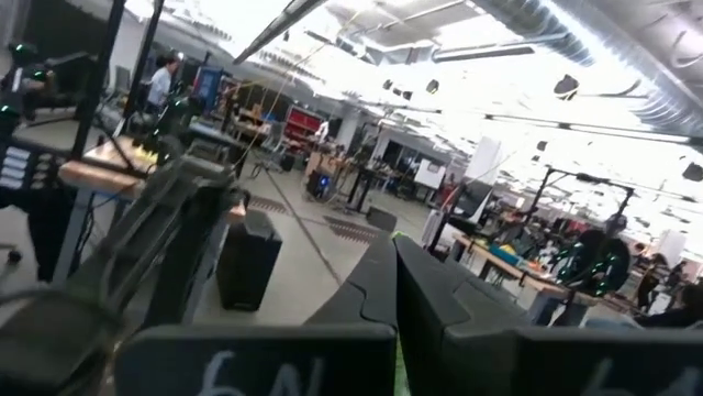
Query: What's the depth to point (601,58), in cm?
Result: Roughly 282.9 cm
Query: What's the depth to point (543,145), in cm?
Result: Roughly 473.6 cm
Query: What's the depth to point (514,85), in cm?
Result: Roughly 488.3 cm
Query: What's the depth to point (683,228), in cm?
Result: Roughly 410.0 cm
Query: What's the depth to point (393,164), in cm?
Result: Roughly 592.3 cm
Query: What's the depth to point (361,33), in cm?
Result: Roughly 545.2 cm
